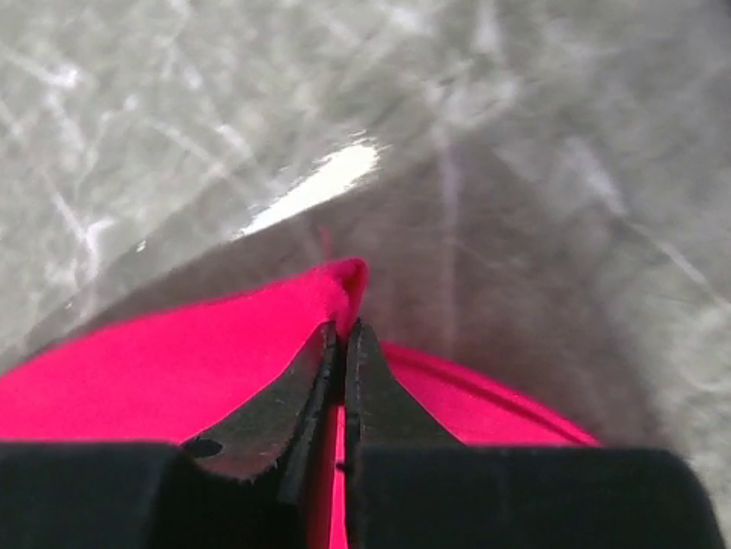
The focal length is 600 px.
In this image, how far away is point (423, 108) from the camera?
0.697 feet

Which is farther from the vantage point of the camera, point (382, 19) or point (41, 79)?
point (41, 79)

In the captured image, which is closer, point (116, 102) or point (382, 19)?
point (382, 19)

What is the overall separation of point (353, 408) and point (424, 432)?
0.014 metres

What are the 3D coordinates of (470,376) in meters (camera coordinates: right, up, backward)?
(0.043, -0.042, -0.246)

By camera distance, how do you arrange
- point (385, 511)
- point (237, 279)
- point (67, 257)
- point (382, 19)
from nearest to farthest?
point (385, 511) → point (382, 19) → point (237, 279) → point (67, 257)

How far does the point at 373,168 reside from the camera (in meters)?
0.226

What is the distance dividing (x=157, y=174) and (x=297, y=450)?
0.207m

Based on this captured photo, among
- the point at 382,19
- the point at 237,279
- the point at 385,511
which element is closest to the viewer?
the point at 385,511

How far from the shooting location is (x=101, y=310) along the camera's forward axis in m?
0.291

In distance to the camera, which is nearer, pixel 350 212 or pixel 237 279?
pixel 350 212

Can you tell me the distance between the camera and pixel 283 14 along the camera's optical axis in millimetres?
213

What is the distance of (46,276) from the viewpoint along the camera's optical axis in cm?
29.2

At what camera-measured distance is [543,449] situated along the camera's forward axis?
3.4 centimetres

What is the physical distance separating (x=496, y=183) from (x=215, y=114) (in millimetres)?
113

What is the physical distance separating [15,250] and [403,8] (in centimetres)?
22.0

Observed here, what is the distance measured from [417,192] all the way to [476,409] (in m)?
0.094

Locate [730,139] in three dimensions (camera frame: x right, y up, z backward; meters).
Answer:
(0.117, 0.044, -0.189)

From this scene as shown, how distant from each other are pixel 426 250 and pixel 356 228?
0.029 m

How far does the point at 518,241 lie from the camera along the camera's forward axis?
8.70 inches

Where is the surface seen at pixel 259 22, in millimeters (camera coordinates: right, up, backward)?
(-39, 93, -217)

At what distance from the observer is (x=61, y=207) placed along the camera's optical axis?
0.274 m

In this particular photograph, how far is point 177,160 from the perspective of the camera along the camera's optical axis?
0.248 meters
